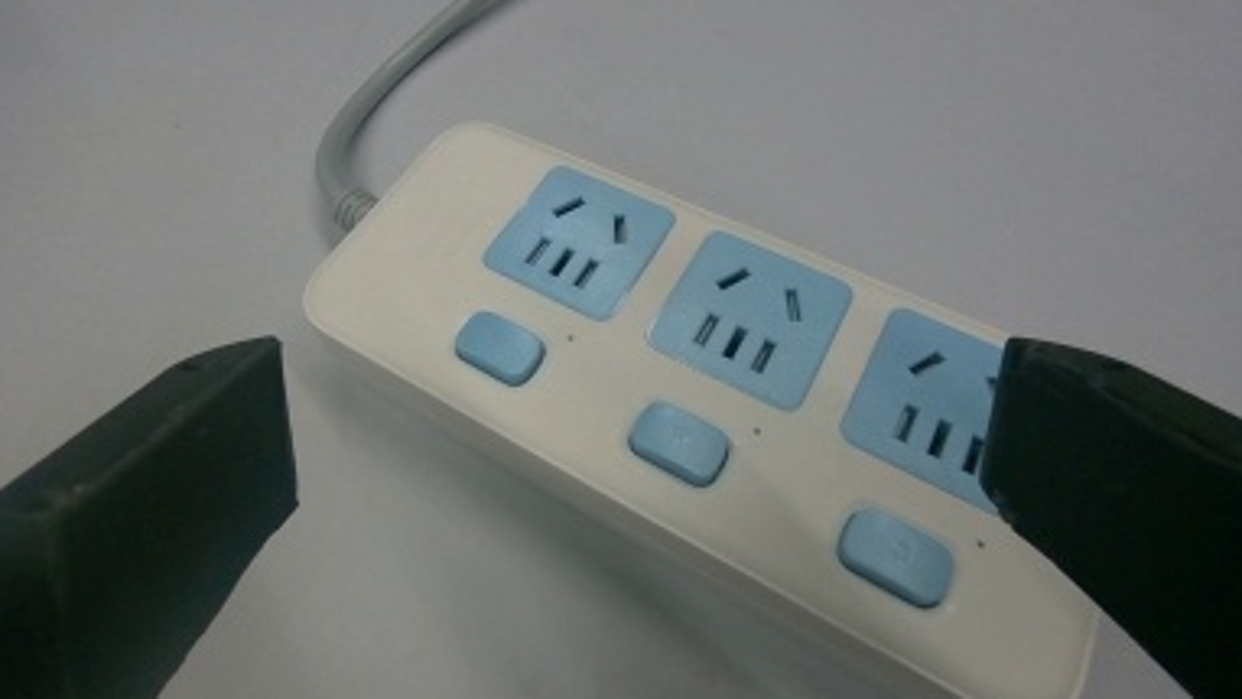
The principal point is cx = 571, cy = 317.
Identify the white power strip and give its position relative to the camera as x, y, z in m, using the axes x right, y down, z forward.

(0.033, 0.015, 0.140)

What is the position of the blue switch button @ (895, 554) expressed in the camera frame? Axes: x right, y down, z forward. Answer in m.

(0.056, 0.041, 0.121)

